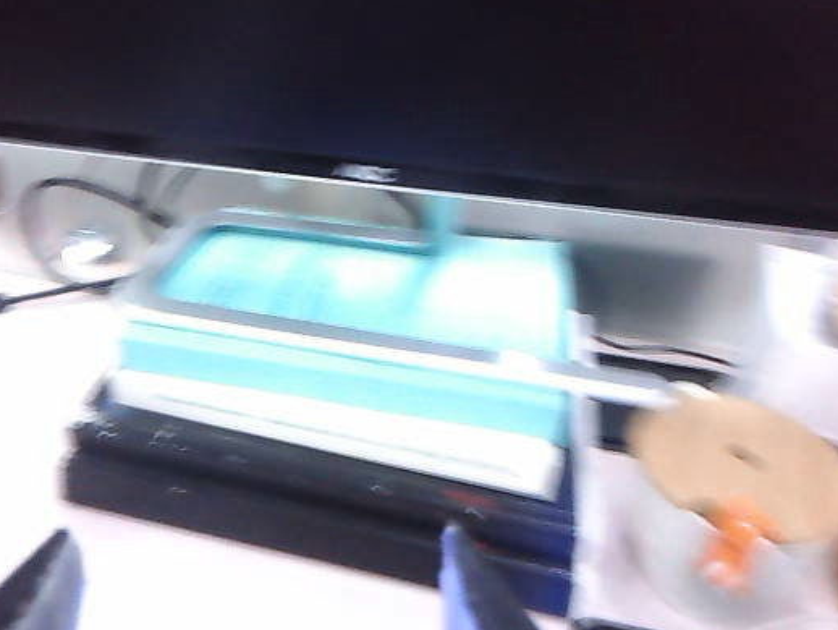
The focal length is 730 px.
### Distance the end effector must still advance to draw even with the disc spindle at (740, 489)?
7.2 inches

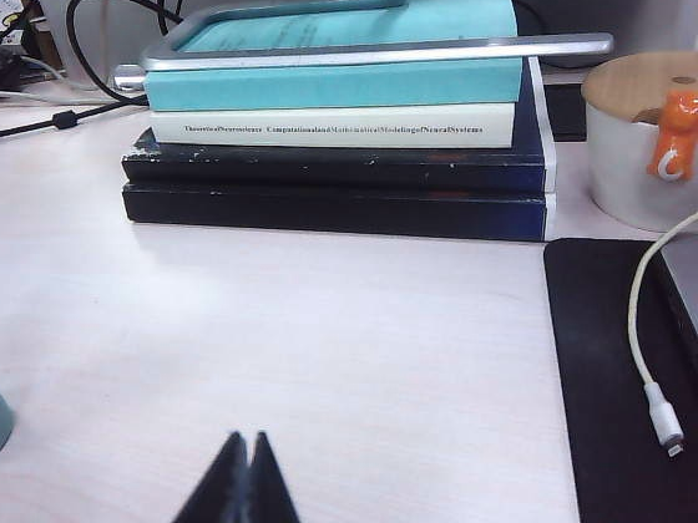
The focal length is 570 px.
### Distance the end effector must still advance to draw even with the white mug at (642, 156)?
9.1 inches

